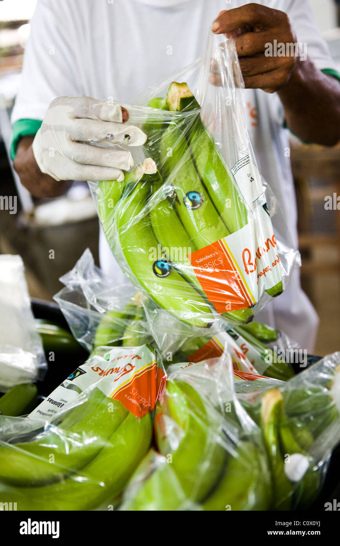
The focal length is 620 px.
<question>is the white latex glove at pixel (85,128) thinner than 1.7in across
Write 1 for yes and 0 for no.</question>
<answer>0</answer>
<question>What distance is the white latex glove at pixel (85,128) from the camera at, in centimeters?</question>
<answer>64.8cm or so.</answer>
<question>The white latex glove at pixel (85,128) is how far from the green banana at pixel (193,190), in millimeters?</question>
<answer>I'd say 138mm.</answer>
